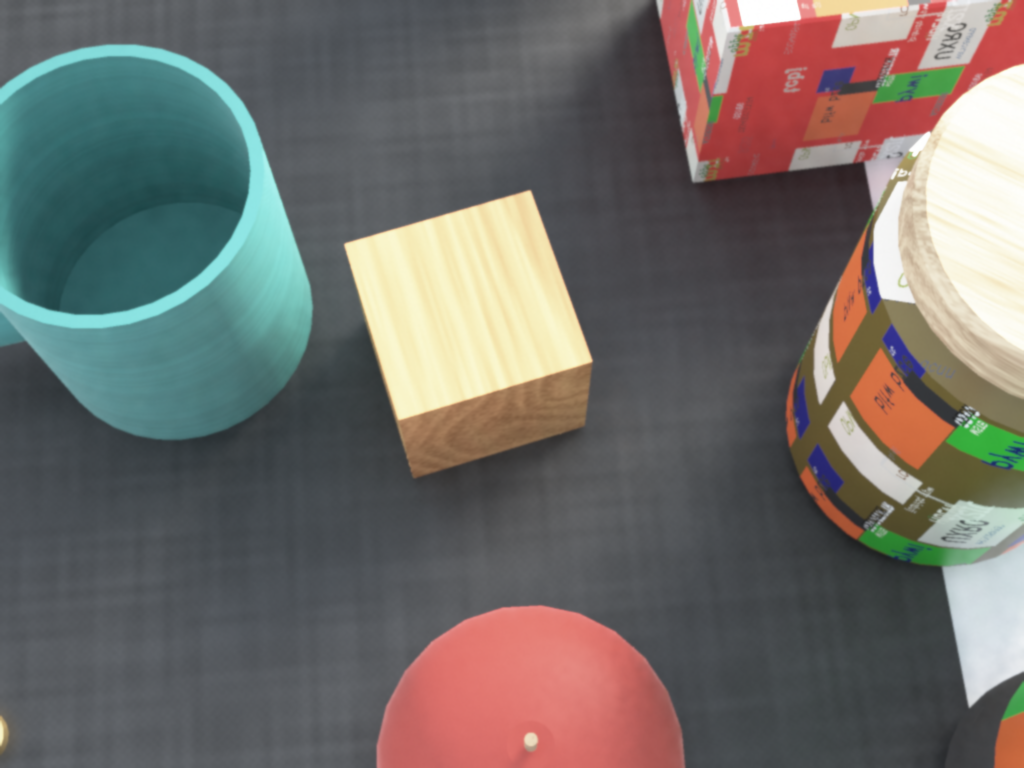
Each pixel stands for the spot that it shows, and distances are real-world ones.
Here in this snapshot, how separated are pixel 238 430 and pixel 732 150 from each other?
151mm

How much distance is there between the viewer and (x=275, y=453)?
0.373 m

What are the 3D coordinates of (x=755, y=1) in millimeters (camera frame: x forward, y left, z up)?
(333, -57, 89)

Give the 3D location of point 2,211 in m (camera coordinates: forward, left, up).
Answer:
(0.341, 0.121, 0.041)

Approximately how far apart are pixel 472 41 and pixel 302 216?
0.240 feet

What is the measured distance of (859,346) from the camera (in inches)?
11.52

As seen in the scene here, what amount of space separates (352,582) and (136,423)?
0.224 ft

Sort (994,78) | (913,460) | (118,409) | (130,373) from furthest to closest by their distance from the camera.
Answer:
(118,409)
(130,373)
(913,460)
(994,78)

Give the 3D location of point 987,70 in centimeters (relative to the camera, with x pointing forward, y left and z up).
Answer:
(36.2, -12.0, 7.9)

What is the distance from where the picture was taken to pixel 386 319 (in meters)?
0.335

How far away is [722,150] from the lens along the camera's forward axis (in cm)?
38.3

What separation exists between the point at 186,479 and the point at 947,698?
7.82 inches

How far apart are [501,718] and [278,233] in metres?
0.124

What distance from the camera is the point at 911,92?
36.8cm

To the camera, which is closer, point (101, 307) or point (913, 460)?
point (913, 460)

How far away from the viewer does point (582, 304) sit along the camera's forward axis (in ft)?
1.269

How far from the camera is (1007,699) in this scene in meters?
0.314

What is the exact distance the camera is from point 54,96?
33.4 centimetres

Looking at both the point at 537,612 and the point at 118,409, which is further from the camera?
the point at 118,409

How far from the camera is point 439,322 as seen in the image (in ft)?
1.098

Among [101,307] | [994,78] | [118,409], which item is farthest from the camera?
[101,307]

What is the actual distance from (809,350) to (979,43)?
0.283 ft
